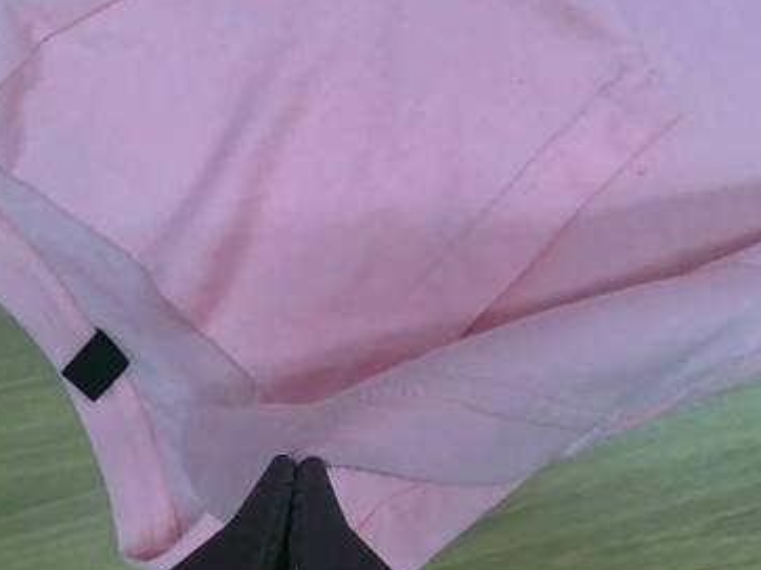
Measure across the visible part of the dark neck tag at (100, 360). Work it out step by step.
Actual size ≈ 2.1 cm
Endpoints: (74, 387), (116, 345)
Apparent size = √((116 − 74)² + (387 − 345)²) = 59 px
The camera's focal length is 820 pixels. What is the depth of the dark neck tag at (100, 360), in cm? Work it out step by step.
Distance from the camera = focal length × actual size / apparent size = 820 × 2.1 / 59 = 29.2 cm
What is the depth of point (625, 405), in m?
0.278
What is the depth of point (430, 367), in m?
0.247
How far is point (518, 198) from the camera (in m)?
0.281
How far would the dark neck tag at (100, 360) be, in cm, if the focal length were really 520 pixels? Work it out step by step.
Distance from the camera = focal length × actual size / apparent size = 520 × 2.1 / 59 = 18.5 cm
